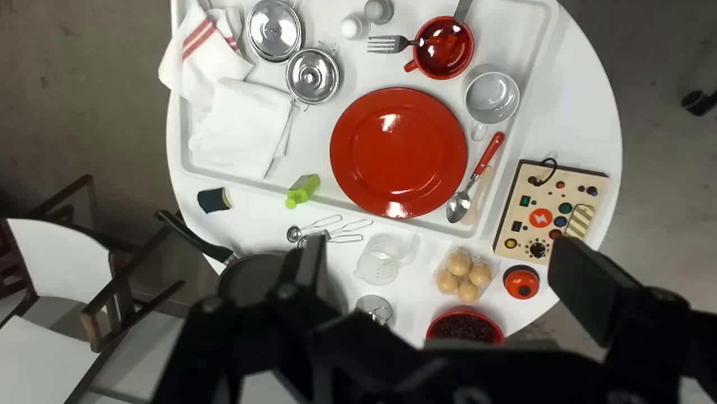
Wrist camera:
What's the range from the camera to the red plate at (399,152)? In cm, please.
77.5 centimeters
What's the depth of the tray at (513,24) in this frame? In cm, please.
64.6 centimeters
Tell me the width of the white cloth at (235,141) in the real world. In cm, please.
16.0 centimeters
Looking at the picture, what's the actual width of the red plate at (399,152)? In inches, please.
10.1 inches
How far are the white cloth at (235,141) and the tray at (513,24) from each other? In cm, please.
53.5 centimeters
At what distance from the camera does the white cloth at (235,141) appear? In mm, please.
804 millimeters
